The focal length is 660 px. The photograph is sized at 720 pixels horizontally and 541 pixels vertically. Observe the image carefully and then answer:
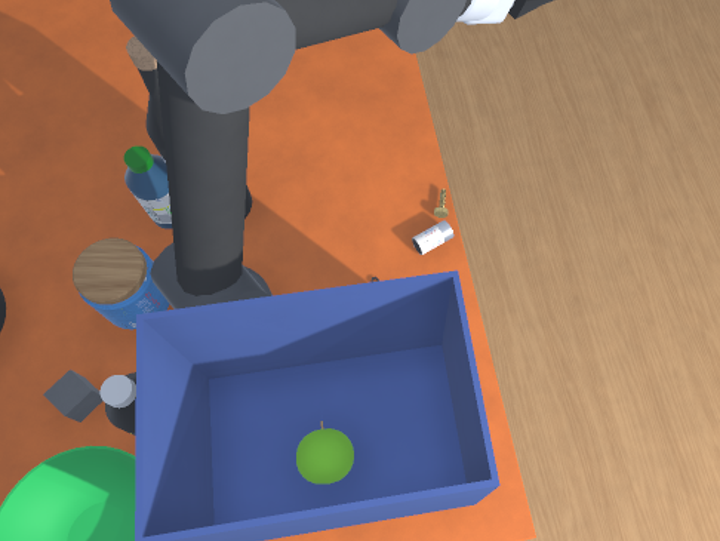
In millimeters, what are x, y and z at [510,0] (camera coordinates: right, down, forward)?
(168, -299, 725)

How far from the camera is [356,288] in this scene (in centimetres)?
62.3

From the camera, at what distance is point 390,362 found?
81.5 centimetres

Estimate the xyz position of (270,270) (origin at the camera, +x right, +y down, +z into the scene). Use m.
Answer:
(-0.115, 0.001, 0.880)

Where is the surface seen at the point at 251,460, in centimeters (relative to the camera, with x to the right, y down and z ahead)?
(-12.4, 22.2, 78.0)

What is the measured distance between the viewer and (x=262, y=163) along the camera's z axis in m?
0.947

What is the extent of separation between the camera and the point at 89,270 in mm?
788

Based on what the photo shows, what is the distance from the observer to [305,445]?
0.726m

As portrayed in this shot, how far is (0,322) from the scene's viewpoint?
864mm

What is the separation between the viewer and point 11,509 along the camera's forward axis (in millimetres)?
732

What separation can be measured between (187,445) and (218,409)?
10.8 cm

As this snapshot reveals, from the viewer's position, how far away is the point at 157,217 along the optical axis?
0.884m

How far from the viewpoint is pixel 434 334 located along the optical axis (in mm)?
776
